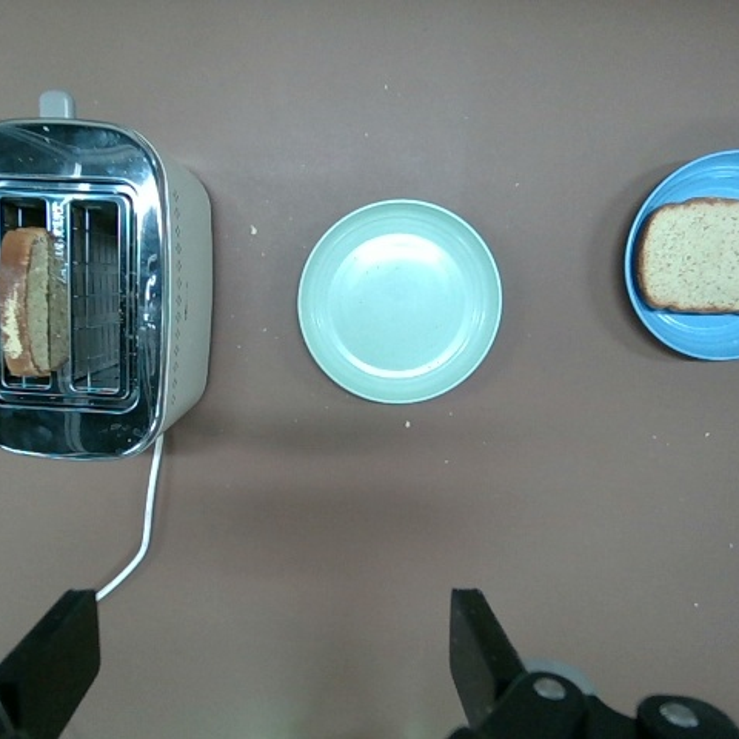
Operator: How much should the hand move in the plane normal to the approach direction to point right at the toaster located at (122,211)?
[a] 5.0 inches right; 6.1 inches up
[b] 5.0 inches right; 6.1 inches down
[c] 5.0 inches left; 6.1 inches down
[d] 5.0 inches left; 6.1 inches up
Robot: [d]
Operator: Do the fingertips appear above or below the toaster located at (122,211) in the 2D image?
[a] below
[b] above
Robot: [a]
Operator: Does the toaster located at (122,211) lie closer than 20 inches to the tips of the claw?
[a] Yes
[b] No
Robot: [a]
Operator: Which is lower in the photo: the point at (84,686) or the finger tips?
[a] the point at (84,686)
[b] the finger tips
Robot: [a]
